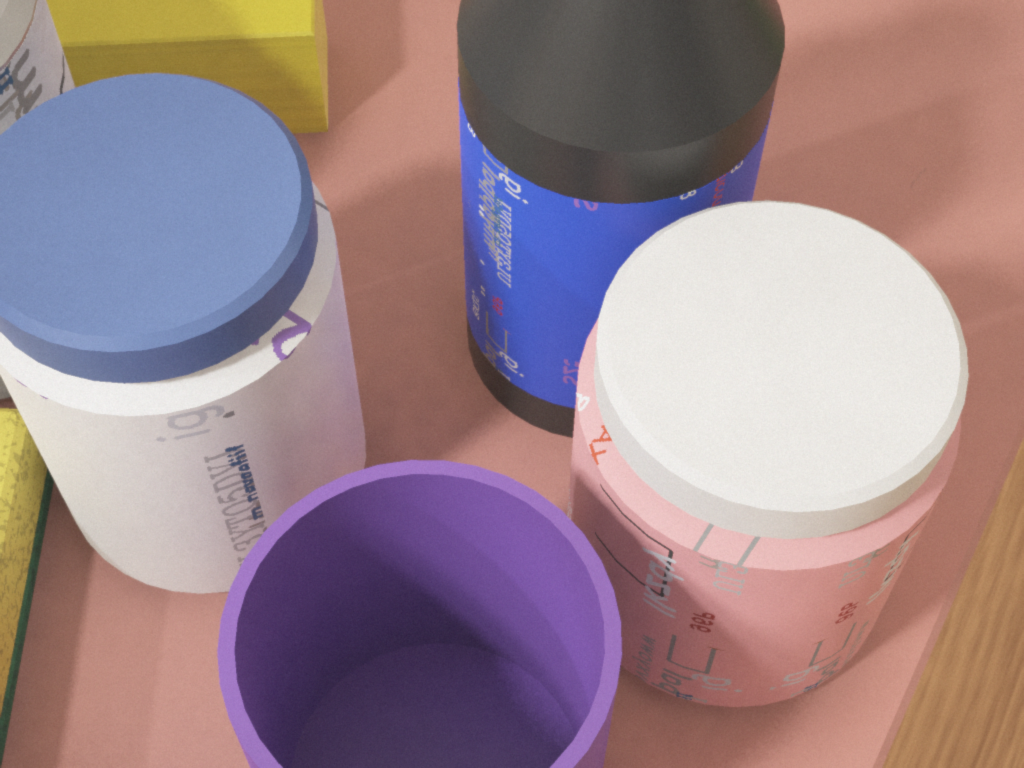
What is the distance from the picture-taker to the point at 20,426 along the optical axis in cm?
36.8

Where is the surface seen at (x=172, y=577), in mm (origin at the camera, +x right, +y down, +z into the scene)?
(-79, 45, 365)

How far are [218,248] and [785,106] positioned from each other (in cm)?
21.9

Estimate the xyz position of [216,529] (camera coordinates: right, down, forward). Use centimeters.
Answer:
(-6.5, 3.2, 34.5)

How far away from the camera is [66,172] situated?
1.006ft

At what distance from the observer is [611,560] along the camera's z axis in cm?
32.7

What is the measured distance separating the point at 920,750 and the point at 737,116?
89.5 cm

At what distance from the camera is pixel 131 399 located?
0.300 m

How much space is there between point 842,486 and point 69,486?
0.549 ft

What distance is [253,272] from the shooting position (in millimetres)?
294

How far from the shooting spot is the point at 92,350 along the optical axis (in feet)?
0.943

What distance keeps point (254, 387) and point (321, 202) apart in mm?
45

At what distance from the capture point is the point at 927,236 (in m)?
0.435

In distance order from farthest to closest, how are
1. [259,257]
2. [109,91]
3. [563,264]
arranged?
1. [563,264]
2. [109,91]
3. [259,257]

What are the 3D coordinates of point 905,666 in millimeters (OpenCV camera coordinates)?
(92, 66, 369)

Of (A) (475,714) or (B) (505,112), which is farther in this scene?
(A) (475,714)

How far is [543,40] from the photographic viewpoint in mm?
300

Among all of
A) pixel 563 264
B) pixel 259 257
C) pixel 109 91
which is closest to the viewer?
pixel 259 257

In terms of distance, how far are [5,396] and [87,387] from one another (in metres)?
0.110

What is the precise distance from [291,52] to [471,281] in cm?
9.3

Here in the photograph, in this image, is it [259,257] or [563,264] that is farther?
[563,264]

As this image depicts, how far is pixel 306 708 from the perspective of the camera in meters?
0.352
